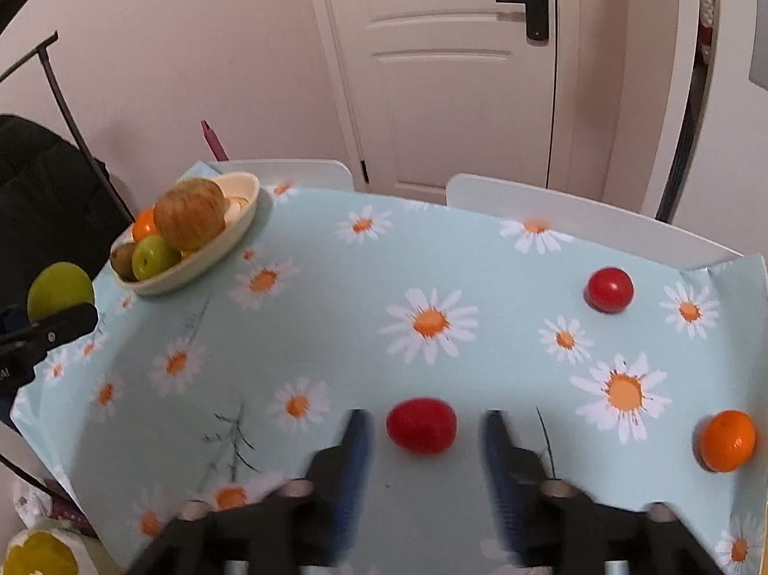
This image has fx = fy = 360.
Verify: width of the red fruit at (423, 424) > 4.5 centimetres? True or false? False
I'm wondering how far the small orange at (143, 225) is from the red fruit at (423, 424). The red fruit at (423, 424) and the small orange at (143, 225) sit about 39 centimetres from each other.
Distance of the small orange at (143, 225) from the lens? The camera is separated from the small orange at (143, 225) by 30 centimetres.
